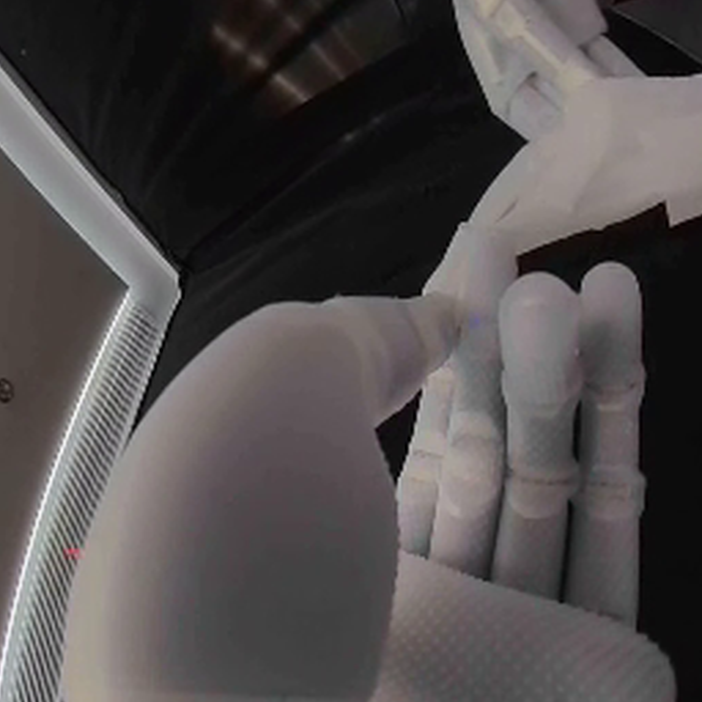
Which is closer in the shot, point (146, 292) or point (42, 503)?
point (42, 503)

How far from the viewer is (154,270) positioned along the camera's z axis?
1516 millimetres

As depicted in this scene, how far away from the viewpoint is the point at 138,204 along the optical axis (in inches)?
56.19

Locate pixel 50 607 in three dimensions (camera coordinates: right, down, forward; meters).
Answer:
(-0.939, 0.620, 0.825)

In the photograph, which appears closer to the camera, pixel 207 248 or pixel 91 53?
pixel 91 53

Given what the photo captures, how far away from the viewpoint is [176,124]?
121.4 cm

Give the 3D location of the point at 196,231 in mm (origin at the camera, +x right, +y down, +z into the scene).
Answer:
(-676, -425, 1528)

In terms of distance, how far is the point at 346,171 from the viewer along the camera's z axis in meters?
1.22

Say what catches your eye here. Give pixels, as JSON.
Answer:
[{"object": "mask", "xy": [634, 163]}]

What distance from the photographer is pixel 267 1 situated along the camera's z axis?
97.0 cm

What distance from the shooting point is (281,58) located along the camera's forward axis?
3.588 ft

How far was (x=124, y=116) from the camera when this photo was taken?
46.04 inches

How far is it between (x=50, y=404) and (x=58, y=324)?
235 millimetres

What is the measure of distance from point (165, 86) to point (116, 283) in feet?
2.13

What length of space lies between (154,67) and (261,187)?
54.3 centimetres

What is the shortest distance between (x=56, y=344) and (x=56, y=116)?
75.5 cm

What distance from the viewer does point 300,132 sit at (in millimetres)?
1255
